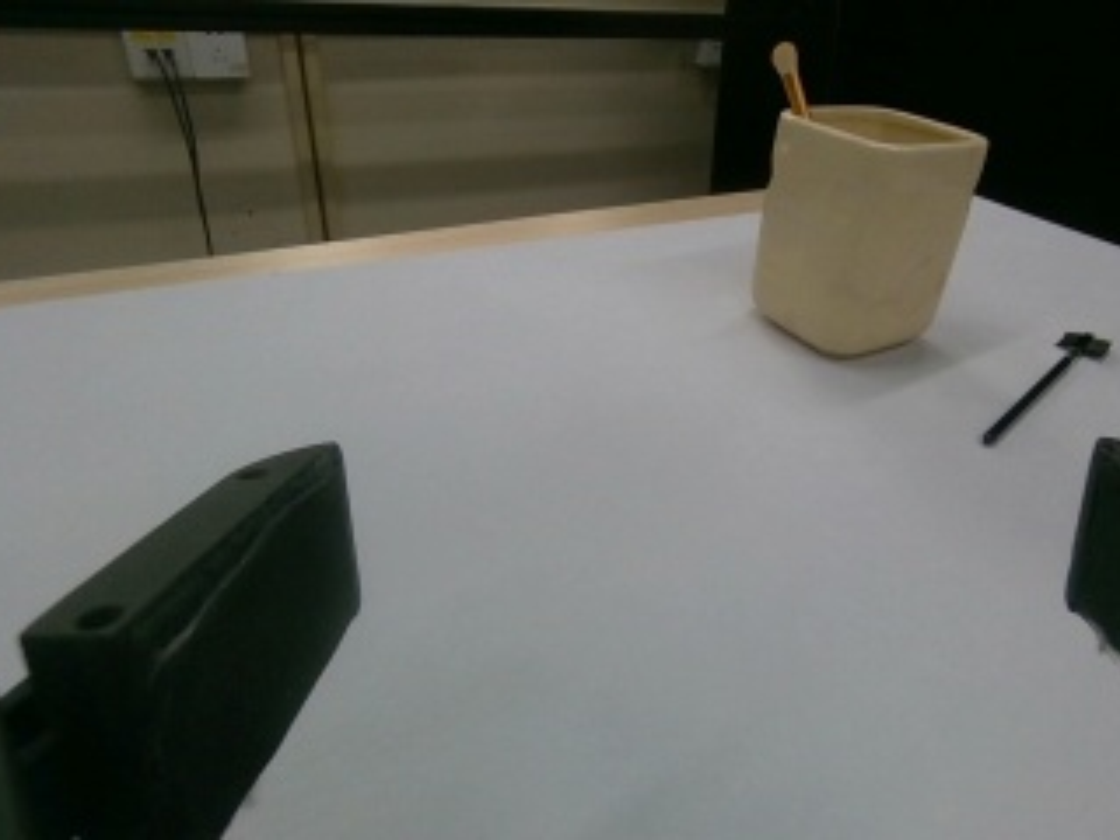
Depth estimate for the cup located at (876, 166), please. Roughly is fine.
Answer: Approx. 13 inches
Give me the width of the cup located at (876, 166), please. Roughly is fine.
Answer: Approx. 4 inches
